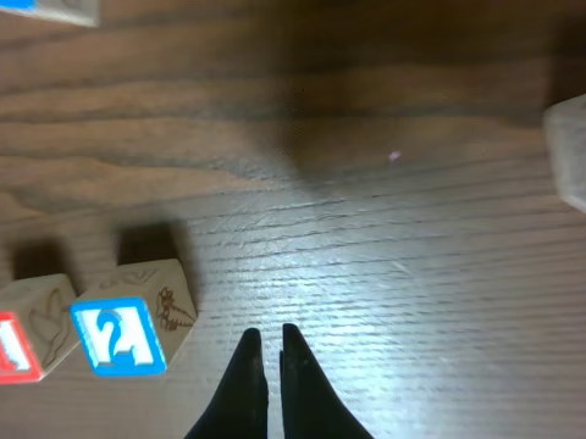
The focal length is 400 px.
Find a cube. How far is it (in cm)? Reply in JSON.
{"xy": [133, 312], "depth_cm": 12.8}
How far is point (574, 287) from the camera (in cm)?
12.6
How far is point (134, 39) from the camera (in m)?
0.130
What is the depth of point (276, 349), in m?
0.157
